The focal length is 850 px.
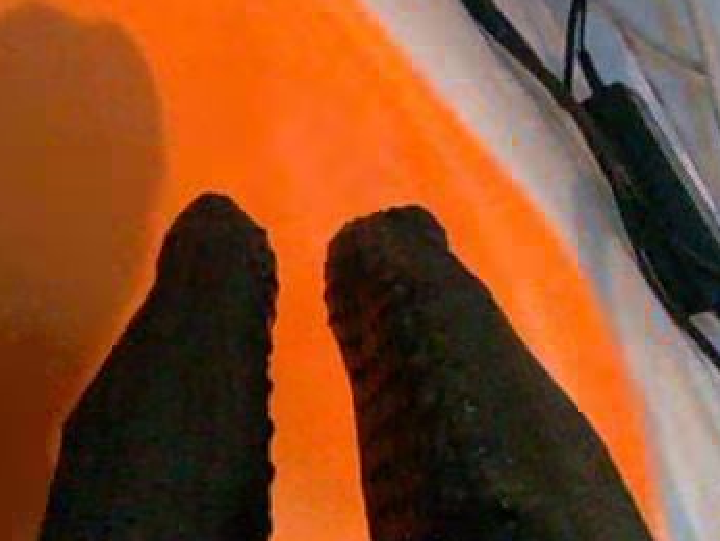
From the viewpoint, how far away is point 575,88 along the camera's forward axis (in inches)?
19.82

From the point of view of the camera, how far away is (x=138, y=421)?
6.3cm

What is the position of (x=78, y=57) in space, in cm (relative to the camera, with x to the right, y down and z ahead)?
(-4.9, -3.7, 13.7)

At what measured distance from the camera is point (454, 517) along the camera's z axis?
6.5 centimetres

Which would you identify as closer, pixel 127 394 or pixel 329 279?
pixel 127 394

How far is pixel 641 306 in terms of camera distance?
41.4 cm

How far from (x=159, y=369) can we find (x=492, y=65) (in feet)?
1.157

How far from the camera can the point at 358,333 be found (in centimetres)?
8.8

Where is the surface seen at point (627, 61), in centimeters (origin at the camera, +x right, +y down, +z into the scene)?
(16.5, -13.1, 53.2)

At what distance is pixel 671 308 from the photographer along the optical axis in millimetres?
451

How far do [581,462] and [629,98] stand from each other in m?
0.450

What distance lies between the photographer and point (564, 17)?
0.530 metres

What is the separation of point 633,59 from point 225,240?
50.1cm

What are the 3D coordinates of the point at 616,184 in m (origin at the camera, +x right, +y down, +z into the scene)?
(0.129, -0.045, 0.443)

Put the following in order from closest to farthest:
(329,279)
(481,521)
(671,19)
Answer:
(481,521) → (329,279) → (671,19)

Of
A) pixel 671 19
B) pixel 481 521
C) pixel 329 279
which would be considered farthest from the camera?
pixel 671 19

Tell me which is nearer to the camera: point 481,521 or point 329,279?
point 481,521

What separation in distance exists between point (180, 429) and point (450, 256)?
1.43 inches

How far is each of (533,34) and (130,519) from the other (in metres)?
0.484

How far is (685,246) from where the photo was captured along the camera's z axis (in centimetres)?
46.0

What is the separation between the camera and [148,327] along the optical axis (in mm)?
72
